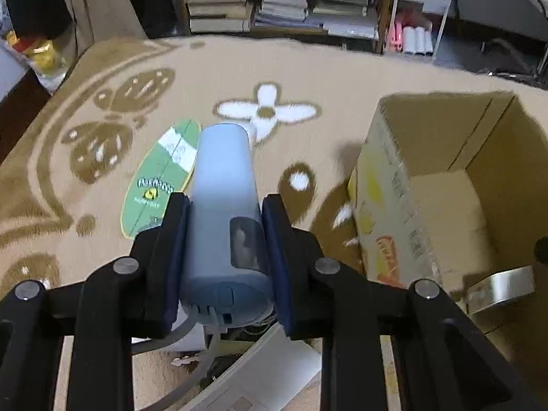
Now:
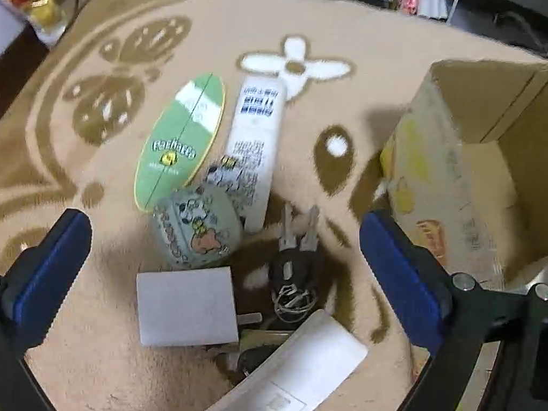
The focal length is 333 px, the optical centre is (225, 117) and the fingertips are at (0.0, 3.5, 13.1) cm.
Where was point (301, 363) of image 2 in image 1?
[264, 371]
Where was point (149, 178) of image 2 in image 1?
[134, 210]
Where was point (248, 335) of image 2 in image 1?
[216, 344]
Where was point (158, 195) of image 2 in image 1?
[140, 224]
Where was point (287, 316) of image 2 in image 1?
[251, 328]
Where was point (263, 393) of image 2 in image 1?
[228, 395]
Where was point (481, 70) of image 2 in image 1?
[433, 101]
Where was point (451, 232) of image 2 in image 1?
[400, 244]
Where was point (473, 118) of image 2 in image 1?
[436, 148]
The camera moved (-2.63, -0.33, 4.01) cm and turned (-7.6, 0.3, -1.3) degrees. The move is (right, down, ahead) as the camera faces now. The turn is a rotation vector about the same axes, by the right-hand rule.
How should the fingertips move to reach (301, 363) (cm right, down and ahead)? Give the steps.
In image 1: (264, 371)
Lens distortion: noticeable, but triangulation still works here
Corrected for the turn = (264, 371) rotated by (7.6, -0.3, 1.3) degrees = (254, 308)
Parallax in y = 308 − 363 = -55 px
Pixels from centre = 308 − 117 = 191 px
Depth = (focal length × move down − pixels from centre × move ahead) ÷ parallax = (333 × (-0.33) − 191 × 4.01) ÷ (-55) = (-109.89 − 765.91) ÷ (-55) = -875.8 ÷ (-55) = 15.9 cm
Right of the camera ≈ 4.7 cm
Down from the camera ≈ 15.1 cm
From the fingertips = (right, down, depth) − fingertips = (4.7, 15.1, 15.9) − (0.0, 3.5, 13.1) = (4.7, 11.6, 2.8) cm
Between the fingers? no
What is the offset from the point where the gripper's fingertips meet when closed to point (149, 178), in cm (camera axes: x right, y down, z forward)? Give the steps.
In image 1: (134, 210)
Lens distortion: too large to triangulate
Estimated depth ≈ 25.7 cm
Right of the camera ≈ -6.1 cm
Down from the camera ≈ 4.8 cm
From the fingertips = (right, down, depth) − fingertips = (-6.1, 4.8, 25.7) − (0.0, 3.5, 13.1) = (-6.1, 1.3, 12.6) cm
Between the fingers? no
